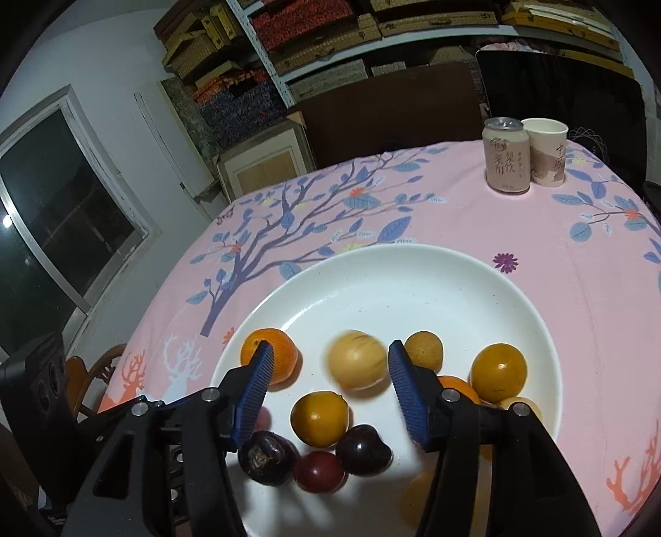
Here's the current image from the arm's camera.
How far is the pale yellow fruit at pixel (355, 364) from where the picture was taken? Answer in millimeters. 146 mm
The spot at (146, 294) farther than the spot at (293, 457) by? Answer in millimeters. 950 mm
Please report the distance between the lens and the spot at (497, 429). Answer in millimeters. 61 mm
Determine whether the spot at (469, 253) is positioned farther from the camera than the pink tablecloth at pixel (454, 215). no
